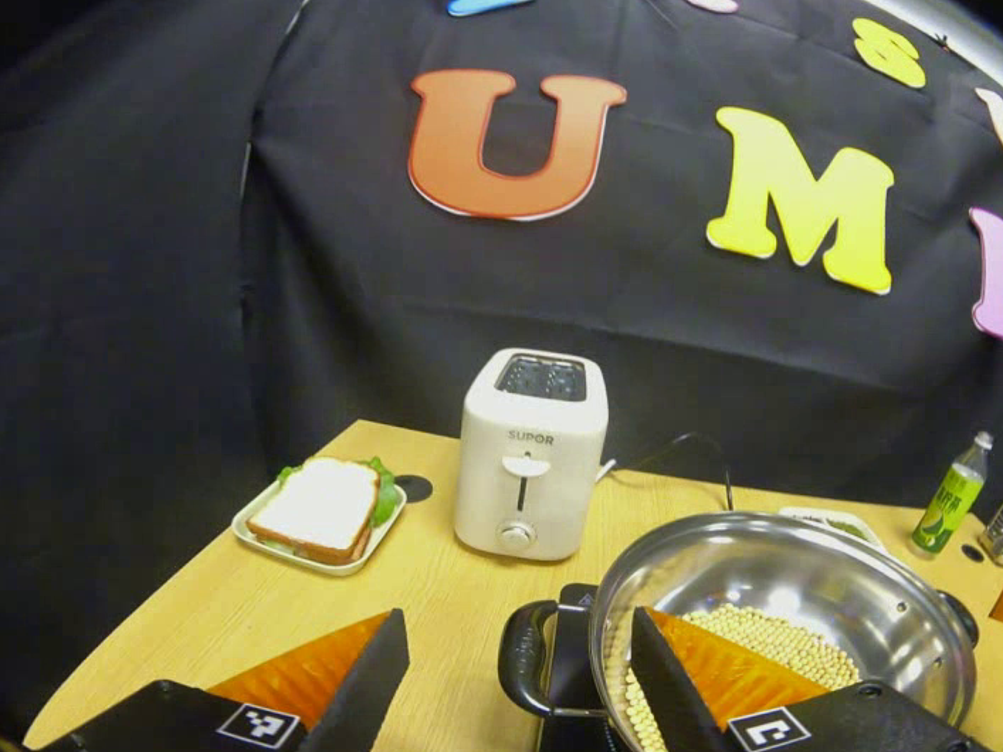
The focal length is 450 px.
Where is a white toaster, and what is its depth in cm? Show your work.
Pixel: (535, 403)
Edge pixels: (461, 444), (600, 464)
Apparent size = √((600 - 461)² + (464 - 444)²) = 140 px
Actual size ≈ 11.5 cm
Distance = focal length · actual size / apparent size = 450 · 11.5 / 140 = 37.0 cm
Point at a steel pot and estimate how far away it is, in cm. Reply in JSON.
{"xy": [756, 559], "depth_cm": 30.6}
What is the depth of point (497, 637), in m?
0.313
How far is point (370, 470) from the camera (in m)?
0.433
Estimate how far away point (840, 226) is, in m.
0.544
